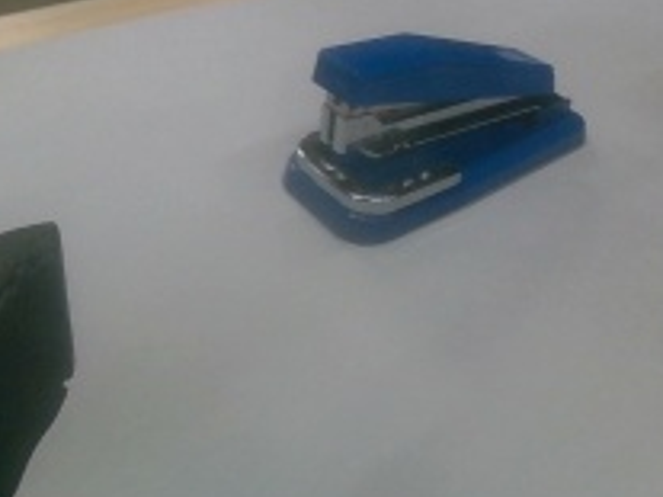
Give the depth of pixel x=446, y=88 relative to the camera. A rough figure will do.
10 inches
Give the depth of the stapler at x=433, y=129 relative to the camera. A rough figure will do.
10 inches
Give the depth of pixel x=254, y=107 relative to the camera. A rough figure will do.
13 inches
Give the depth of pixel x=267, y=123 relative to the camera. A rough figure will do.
12 inches
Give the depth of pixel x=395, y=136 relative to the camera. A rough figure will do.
10 inches
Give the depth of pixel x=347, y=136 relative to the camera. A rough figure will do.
10 inches
